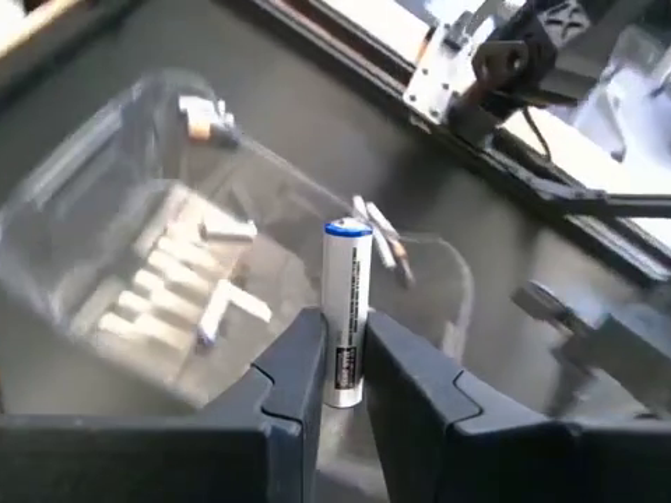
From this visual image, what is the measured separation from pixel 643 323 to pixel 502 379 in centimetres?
17.6

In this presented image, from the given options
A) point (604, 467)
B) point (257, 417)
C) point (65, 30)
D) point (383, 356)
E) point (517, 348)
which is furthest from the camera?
point (517, 348)

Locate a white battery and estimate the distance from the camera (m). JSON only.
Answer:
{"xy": [348, 310], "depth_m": 0.097}

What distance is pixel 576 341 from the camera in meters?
0.32

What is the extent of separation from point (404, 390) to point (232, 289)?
299mm

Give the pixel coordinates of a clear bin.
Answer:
(74,229)

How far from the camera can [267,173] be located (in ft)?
1.38

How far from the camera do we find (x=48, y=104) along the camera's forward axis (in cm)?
35.2

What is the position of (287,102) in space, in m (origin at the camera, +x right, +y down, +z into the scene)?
(-0.051, -0.154, 0.468)

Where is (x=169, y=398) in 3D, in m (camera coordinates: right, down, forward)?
(-0.116, 0.103, 0.305)

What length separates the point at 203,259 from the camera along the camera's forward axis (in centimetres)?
35.7

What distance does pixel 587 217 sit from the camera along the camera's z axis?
589mm

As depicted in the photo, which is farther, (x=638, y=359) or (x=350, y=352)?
(x=638, y=359)

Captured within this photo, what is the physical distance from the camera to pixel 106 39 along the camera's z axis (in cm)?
40.2

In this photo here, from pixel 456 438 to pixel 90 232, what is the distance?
0.34 metres

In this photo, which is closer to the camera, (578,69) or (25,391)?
(25,391)

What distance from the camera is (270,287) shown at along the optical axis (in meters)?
0.37

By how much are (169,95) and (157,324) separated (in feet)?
0.71

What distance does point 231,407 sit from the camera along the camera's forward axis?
0.06 m
